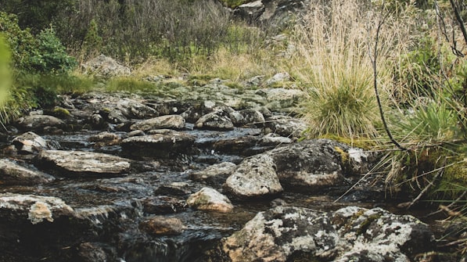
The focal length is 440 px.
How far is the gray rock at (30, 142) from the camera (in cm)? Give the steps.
Opposite edges: (11, 142), (47, 142)
Physical span ~ 36.1 cm
Span in pixels = 47 - 11 = 36 px
Distance from the camera = focal length * physical span / span in pixels = 440 * 36.1 / 36 = 441.2 cm
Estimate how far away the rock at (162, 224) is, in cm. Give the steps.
Opposite edges: (139, 225), (184, 225)
Physical span ~ 27.9 cm
Span in pixels = 184 - 139 = 45 px
Distance from the camera = focal length * physical span / span in pixels = 440 * 27.9 / 45 = 272.8 cm
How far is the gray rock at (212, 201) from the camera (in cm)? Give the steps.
Opposite edges: (185, 201), (233, 206)
Physical span ~ 33.3 cm
Span in pixels = sqrt((233 - 185)**2 + (206 - 201)**2) = 48 px
Distance from the camera = focal length * physical span / span in pixels = 440 * 33.3 / 48 = 305.2 cm
